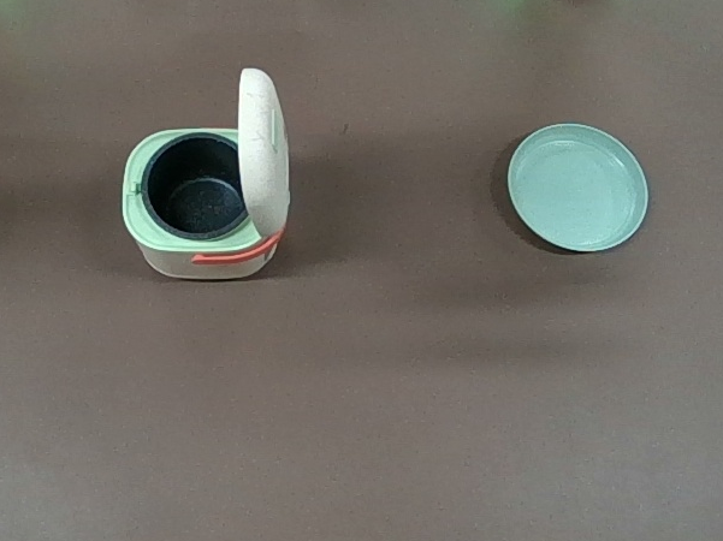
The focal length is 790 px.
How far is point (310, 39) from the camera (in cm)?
124.5
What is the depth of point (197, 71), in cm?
123.4
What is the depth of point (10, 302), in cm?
111.5
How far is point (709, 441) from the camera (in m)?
1.02
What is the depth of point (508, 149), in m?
1.17
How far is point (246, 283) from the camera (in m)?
1.11
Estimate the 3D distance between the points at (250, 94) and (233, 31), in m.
0.47
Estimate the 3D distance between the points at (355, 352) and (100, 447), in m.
0.36
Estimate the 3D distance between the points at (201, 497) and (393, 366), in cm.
30.6
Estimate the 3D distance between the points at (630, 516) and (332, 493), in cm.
37.3
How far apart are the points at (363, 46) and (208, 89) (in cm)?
25.4
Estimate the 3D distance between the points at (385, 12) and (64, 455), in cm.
82.6
